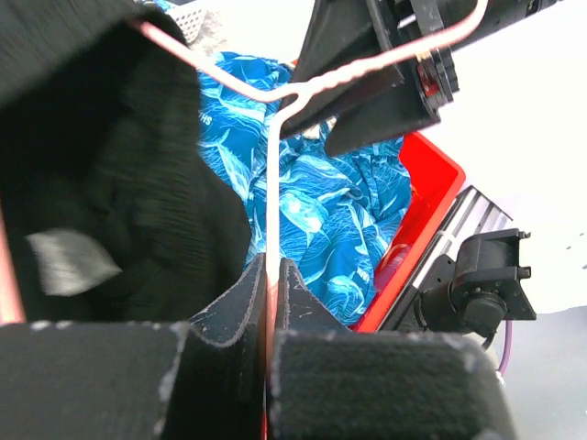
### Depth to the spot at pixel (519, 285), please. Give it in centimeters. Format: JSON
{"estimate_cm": 31.2}

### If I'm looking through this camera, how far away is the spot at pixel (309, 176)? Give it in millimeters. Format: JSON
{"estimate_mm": 401}

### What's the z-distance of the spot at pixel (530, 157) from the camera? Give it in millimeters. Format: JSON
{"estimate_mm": 558}

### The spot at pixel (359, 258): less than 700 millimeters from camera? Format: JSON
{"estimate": true}

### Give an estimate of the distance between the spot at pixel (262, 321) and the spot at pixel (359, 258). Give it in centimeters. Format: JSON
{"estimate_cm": 29.4}

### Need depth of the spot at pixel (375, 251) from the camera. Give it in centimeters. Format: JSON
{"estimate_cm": 44.1}

